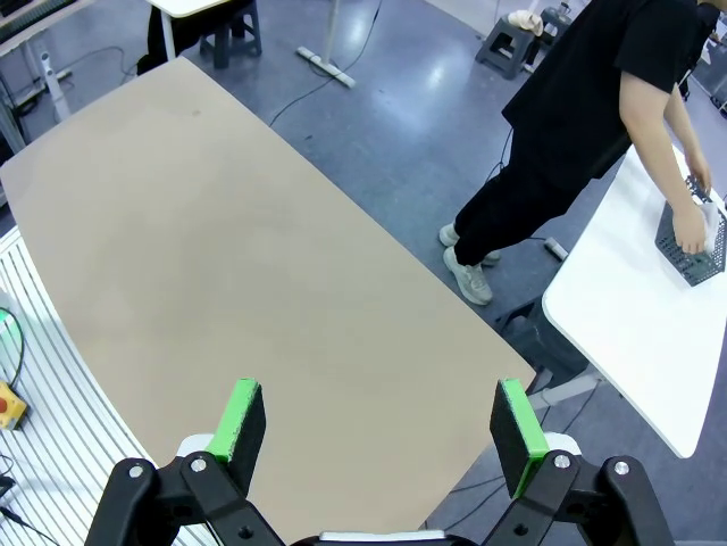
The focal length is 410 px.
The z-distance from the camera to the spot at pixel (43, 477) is 58 cm.
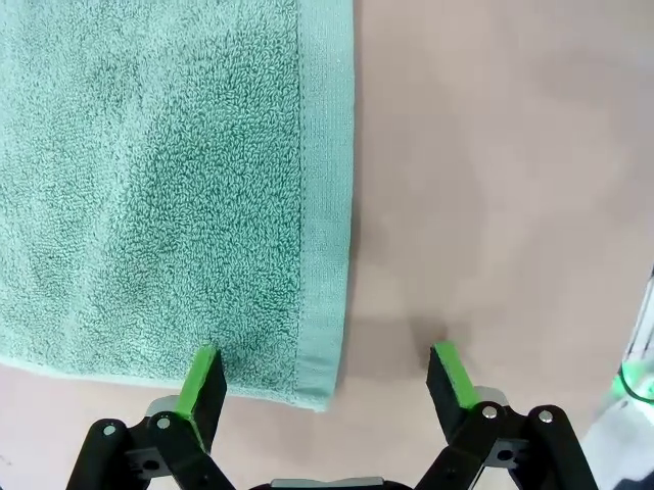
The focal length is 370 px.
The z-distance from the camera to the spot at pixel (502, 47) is 10 cm.
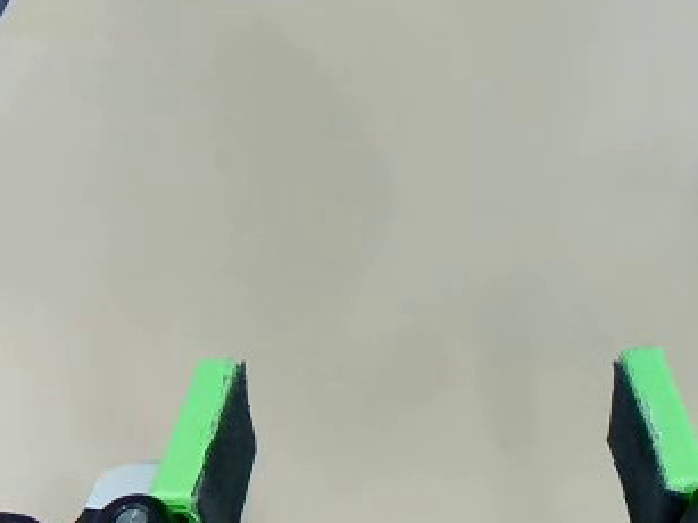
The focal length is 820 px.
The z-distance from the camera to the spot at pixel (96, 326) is 39 cm.
